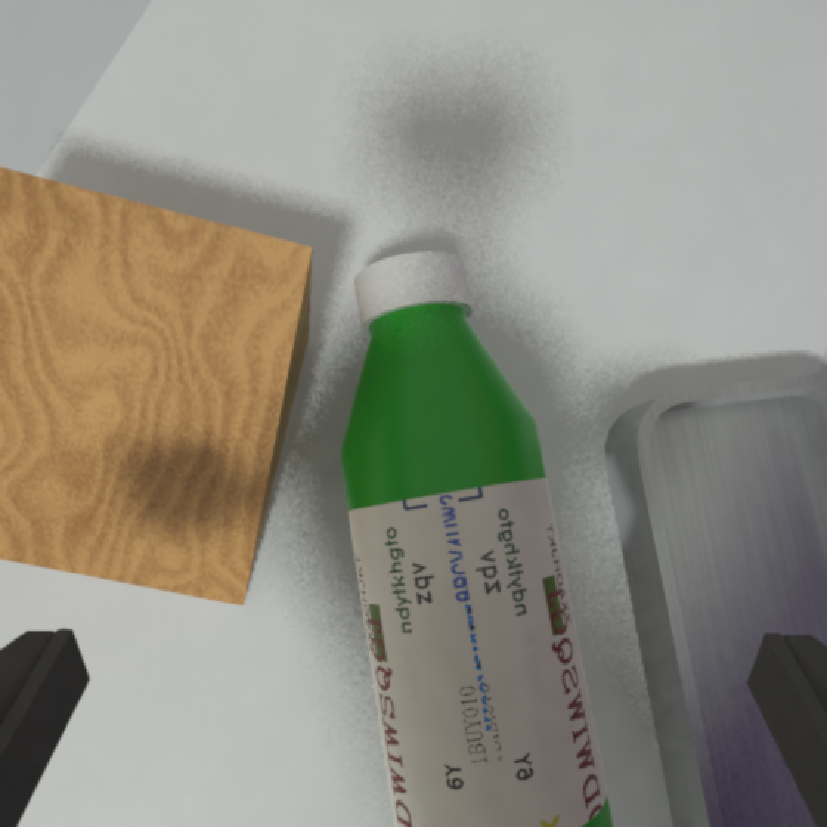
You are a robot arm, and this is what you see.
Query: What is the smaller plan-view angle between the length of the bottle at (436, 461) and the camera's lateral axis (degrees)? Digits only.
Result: 81
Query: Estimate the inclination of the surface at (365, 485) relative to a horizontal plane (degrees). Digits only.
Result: 59
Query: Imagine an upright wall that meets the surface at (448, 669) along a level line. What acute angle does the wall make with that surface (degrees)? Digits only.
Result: 65
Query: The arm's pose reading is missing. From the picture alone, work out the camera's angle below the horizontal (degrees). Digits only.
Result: 76
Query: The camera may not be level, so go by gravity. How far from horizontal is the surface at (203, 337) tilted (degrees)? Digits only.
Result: 40
